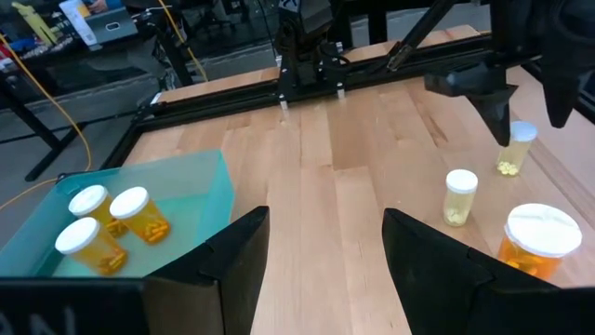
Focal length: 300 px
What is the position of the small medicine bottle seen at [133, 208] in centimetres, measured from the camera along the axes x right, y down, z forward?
(-19.7, 4.5, 35.2)
